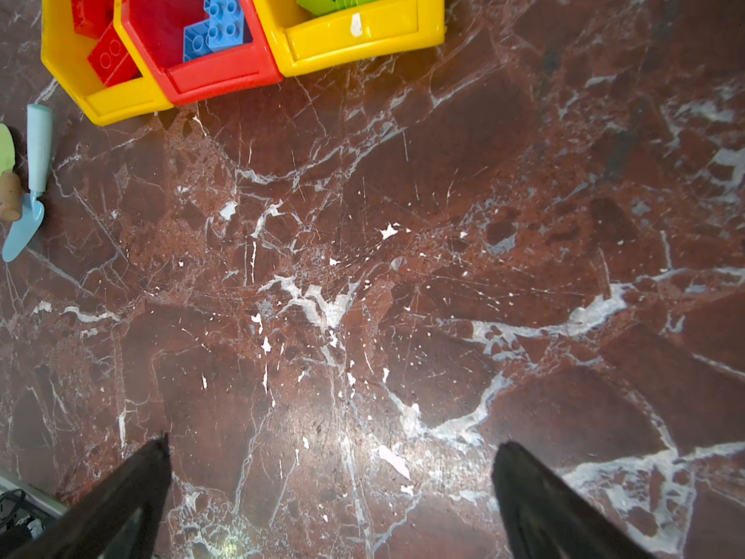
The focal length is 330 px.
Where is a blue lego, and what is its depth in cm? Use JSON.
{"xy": [196, 33], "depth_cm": 30.8}
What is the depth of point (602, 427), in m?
0.19
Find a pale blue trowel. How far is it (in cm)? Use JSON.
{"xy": [25, 225], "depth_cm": 44.9}
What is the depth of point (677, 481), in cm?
17.9
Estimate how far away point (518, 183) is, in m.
0.21
